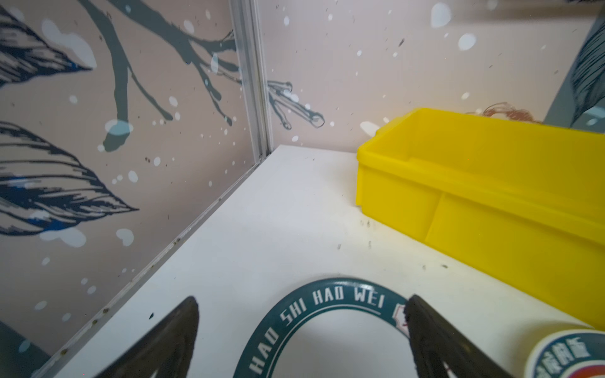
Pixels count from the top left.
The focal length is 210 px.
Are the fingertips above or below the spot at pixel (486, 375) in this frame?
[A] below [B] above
B
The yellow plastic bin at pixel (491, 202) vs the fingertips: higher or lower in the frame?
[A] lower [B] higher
B
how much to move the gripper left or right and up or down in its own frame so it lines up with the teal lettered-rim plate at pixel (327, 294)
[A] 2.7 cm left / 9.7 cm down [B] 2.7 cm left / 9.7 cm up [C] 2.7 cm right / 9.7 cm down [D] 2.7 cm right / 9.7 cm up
C
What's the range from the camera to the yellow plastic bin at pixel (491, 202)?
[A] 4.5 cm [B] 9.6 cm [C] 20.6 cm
C
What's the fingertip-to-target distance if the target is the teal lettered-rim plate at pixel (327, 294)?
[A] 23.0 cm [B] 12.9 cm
B
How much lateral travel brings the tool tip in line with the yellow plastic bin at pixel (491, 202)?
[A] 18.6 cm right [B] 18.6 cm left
A
